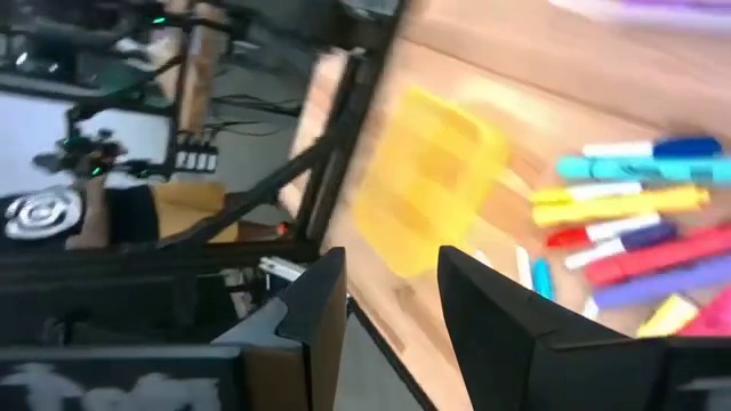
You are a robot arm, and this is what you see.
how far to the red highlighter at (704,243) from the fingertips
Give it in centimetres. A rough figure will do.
about 26 centimetres
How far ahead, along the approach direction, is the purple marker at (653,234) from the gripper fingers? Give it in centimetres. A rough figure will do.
about 16 centimetres
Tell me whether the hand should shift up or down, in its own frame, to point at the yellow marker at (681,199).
down
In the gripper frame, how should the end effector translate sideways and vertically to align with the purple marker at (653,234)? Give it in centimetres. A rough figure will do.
right by 21 centimetres / down by 6 centimetres
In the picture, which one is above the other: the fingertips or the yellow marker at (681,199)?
the yellow marker at (681,199)
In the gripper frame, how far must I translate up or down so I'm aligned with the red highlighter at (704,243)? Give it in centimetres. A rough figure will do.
down by 6 centimetres
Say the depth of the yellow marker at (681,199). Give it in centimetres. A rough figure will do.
about 26 centimetres
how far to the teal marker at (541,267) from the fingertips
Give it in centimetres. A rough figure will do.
about 29 centimetres
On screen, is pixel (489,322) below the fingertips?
yes
